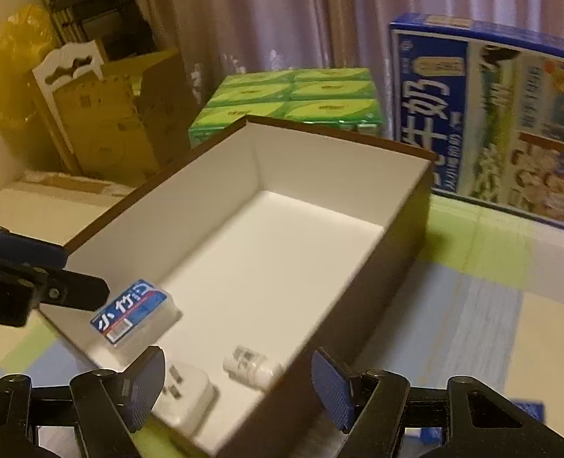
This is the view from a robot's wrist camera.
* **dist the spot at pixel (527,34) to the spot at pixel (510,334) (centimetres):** 34.1
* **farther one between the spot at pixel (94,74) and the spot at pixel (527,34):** spot at pixel (94,74)
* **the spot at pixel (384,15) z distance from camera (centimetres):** 124.2
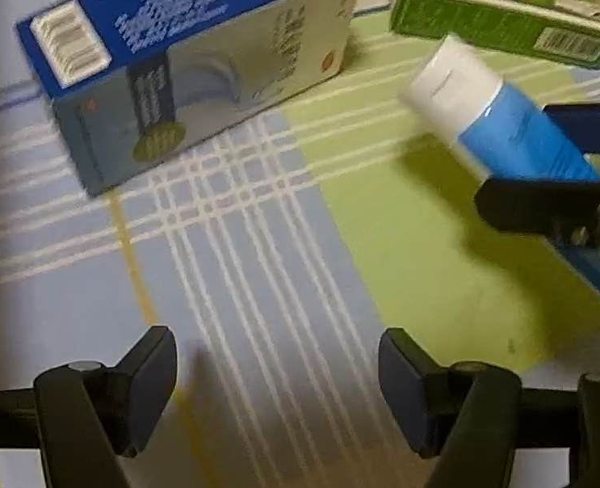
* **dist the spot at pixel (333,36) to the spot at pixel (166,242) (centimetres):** 10.2
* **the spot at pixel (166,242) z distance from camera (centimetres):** 21.8
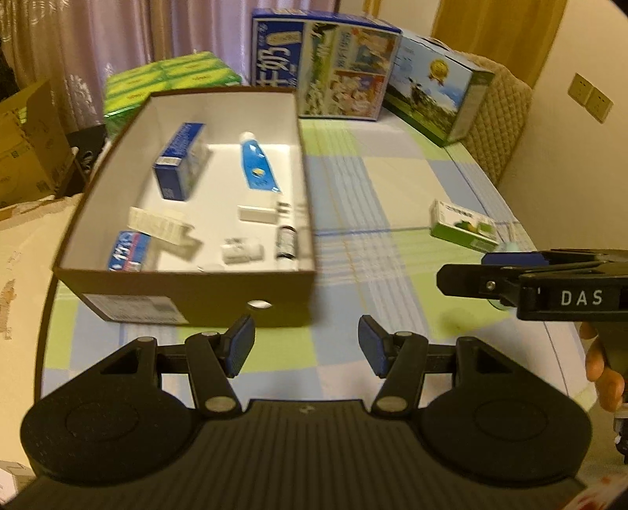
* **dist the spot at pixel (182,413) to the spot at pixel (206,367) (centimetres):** 2.6
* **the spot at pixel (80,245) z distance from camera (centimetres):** 24.0
